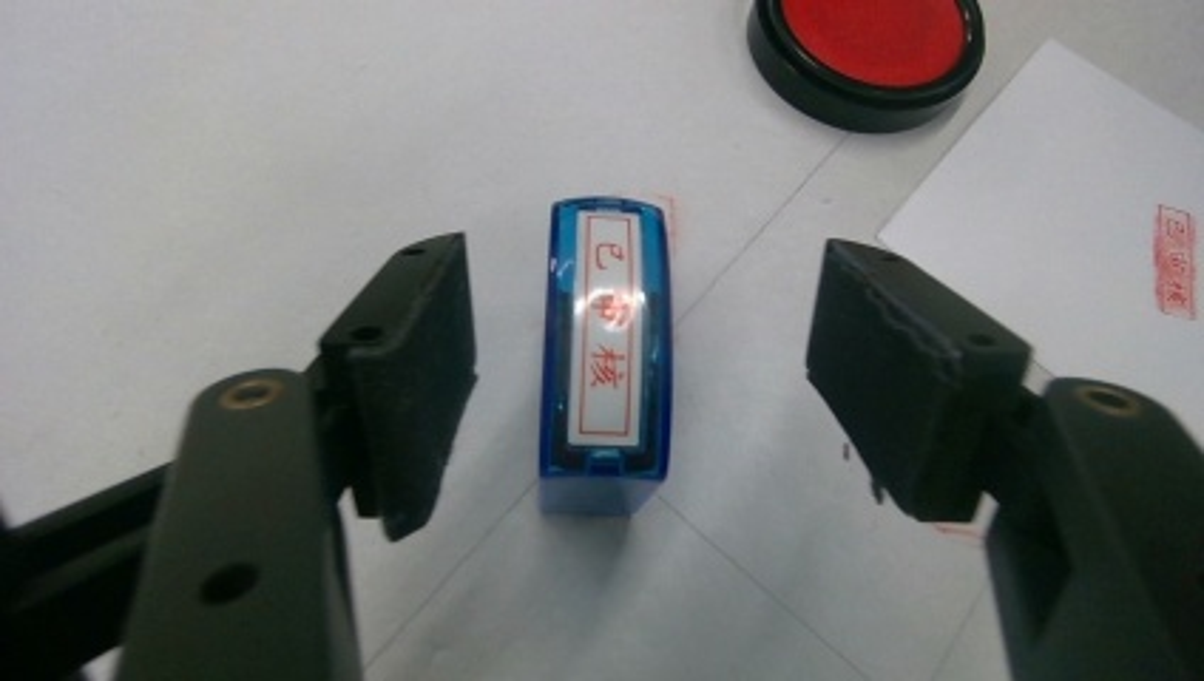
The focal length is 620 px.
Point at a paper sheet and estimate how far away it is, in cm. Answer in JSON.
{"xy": [1046, 219], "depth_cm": 17.4}
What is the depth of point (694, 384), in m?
0.150
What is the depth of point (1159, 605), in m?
0.047
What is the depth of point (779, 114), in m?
0.181
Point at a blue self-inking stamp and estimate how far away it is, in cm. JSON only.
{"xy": [609, 333], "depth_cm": 9.4}
